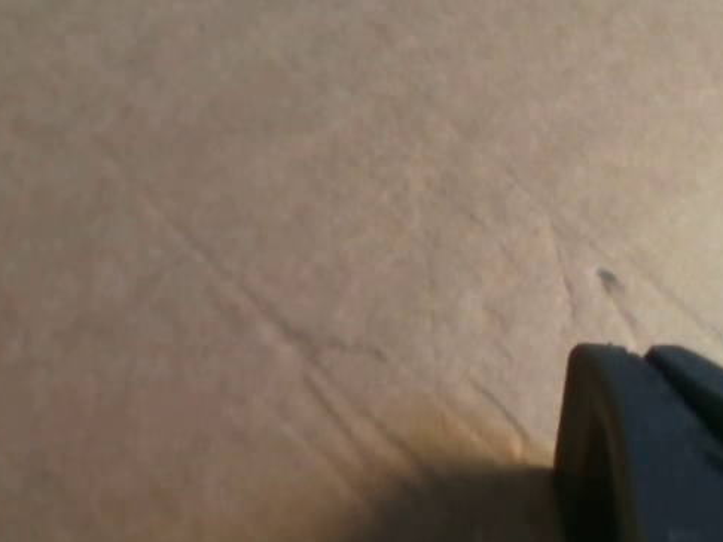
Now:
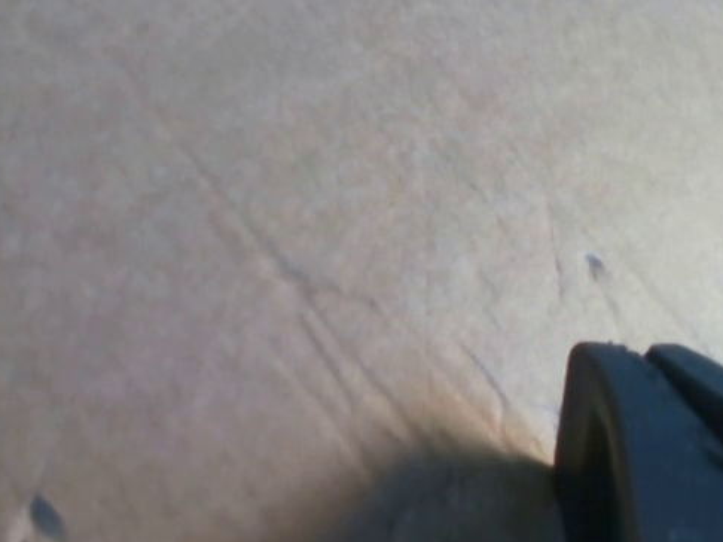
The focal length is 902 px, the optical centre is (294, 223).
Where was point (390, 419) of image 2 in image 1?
[405, 469]
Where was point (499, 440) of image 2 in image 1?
[520, 475]
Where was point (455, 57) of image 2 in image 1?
[444, 88]
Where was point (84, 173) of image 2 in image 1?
[79, 266]
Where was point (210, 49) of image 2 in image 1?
[194, 122]
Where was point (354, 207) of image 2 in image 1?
[352, 258]
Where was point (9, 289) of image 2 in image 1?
[15, 393]
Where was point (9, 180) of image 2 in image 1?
[7, 285]
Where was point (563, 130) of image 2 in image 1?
[561, 145]
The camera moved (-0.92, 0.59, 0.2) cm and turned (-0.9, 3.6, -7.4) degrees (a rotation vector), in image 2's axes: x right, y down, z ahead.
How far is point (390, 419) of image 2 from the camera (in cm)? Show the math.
Same point in image 1: (405, 469)
Lens distortion: small
With the camera's turn undone = (405, 469) rotated by (0.9, -3.6, 7.4) degrees = (316, 461)
Disparity in x = 316 − 390 = -74 px
Pixels from centre = 316 − 294 = 22 px
Depth = (focal length × move right − pixels from centre × move ahead) / disparity = (902 × (-0.92) − 22 × 0.2) / (-74) = (-829.84 − 4.4) / (-74) = -834.24 / (-74) = 11.3 cm
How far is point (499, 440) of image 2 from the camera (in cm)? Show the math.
Same point in image 1: (520, 475)
Lens distortion: small
With the camera's turn undone = (520, 475) rotated by (0.9, -3.6, 7.4) degrees = (427, 480)
Disparity in x = 427 − 499 = -72 px
Pixels from centre = 427 − 294 = 133 px
Depth = (focal length × move right − pixels from centre × move ahead) / disparity = (902 × (-0.92) − 133 × 0.2) / (-72) = (-829.84 − 26.6) / (-72) = -856.44 / (-72) = 11.9 cm
